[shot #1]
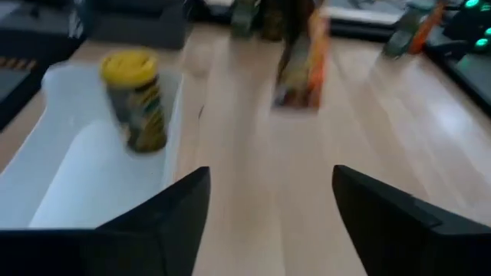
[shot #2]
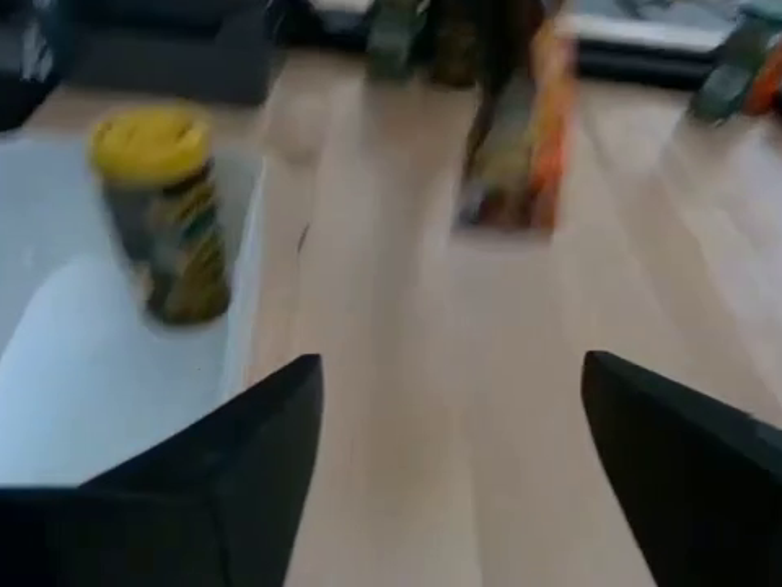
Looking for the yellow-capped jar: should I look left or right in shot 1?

left

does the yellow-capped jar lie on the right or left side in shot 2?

left

